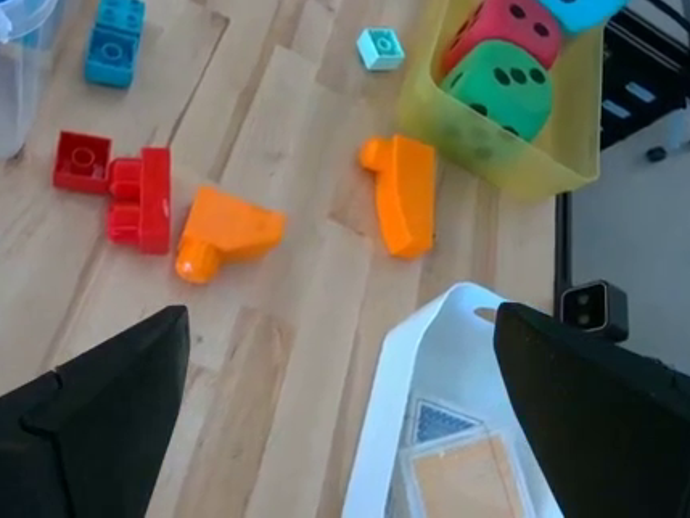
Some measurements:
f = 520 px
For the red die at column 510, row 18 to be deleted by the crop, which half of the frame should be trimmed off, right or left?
right
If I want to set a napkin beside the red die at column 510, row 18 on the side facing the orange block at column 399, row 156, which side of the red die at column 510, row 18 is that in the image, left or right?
left
